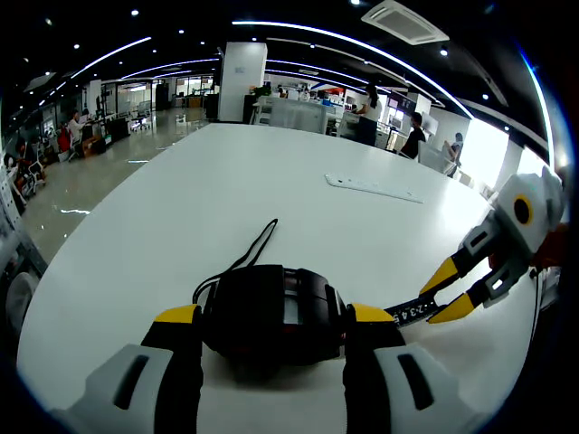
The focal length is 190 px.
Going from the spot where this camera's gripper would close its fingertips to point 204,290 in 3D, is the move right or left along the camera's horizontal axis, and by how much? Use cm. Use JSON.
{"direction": "left", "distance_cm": 7.6}

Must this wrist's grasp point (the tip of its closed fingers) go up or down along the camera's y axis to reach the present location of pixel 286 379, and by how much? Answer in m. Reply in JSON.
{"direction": "down", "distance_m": 0.066}

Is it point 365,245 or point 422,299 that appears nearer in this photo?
point 422,299

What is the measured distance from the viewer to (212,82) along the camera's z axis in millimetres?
4556

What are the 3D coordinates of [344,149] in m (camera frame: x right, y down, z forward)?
(0.258, -0.280, 0.702)

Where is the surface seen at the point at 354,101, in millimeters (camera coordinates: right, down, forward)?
(2411, -3819, 5026)

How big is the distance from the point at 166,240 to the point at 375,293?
25.7 cm

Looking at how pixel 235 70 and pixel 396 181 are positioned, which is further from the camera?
pixel 235 70

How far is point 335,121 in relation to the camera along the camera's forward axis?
3312mm

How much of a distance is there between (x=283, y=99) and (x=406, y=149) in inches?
84.72

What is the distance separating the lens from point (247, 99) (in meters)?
4.250

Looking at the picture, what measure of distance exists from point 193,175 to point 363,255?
1.097 feet

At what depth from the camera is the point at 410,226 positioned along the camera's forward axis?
0.314 metres

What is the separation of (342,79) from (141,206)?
7127 millimetres

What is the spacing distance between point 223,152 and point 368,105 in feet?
9.214

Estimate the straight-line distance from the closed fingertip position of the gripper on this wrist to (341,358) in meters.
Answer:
0.080

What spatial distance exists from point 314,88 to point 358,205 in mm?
6590

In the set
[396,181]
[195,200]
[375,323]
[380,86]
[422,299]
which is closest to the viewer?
[375,323]

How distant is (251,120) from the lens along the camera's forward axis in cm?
290.5

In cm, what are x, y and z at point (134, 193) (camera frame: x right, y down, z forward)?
(-26.5, -4.7, 27.5)

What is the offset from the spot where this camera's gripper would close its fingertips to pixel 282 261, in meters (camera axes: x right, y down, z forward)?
(0.000, -0.011, 0.096)

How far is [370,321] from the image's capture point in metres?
0.081

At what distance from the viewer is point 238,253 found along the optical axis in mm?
212

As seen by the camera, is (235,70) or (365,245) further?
(235,70)

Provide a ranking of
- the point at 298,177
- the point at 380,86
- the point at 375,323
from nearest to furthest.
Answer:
the point at 375,323 → the point at 298,177 → the point at 380,86

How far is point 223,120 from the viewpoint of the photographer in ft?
15.257

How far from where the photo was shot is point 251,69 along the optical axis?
395.6 centimetres
